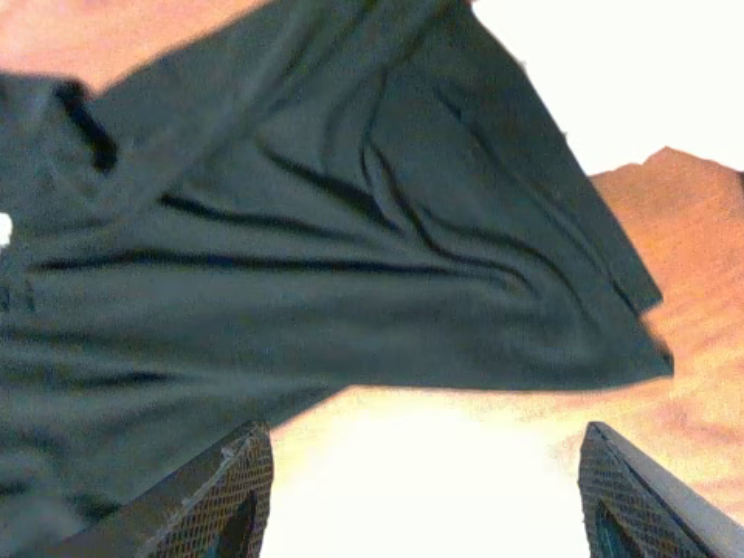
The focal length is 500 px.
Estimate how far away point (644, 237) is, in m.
0.309
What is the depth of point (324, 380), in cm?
33.3
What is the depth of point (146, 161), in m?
0.372
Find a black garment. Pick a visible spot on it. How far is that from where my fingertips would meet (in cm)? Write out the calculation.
Where the fingertips would meet: at (425, 461), depth ~ 9.5 cm
Black garment: at (312, 217), depth ~ 34.6 cm
Ahead = object depth - fingertip depth = 34.6 - 9.5 = 25.1 cm
Right of the fingertips ~ -7.8 cm
Down from the fingertips ~ -7.5 cm
Straight-line distance = sqrt(ahead**2 + right**2 + down**2) = sqrt(25.1**2 + (-7.8)**2 + (-7.5)**2) = 27.3 cm
